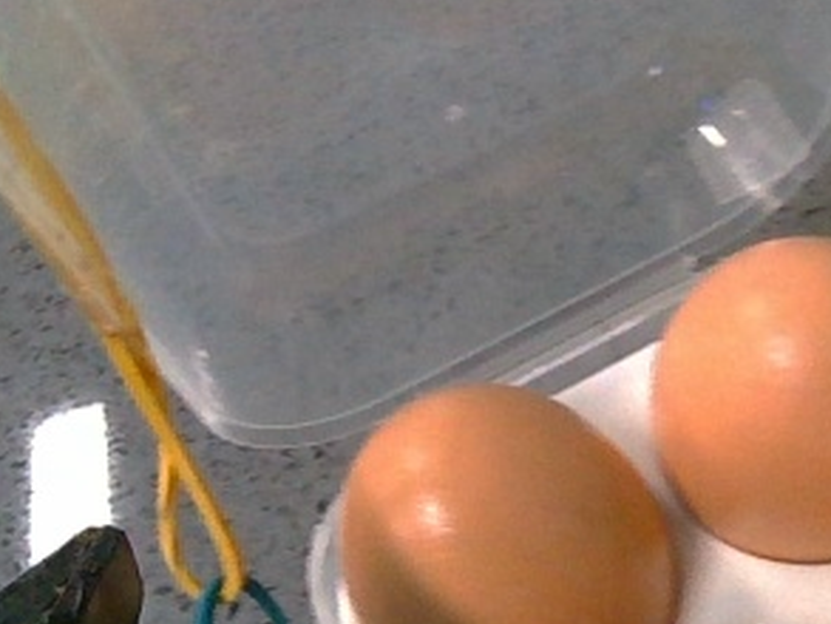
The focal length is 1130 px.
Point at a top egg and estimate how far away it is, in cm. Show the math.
Pixel: (809, 370)
Edges: (809, 239), (809, 560)
Apparent size = 560 - 239 = 321 px
True size: about 4.2 cm
Depth = focal length * true size / apparent size = 1130 * 4.2 / 321 = 14.8 cm
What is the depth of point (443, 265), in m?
0.235
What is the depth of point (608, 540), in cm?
13.6
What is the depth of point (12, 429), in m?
0.242
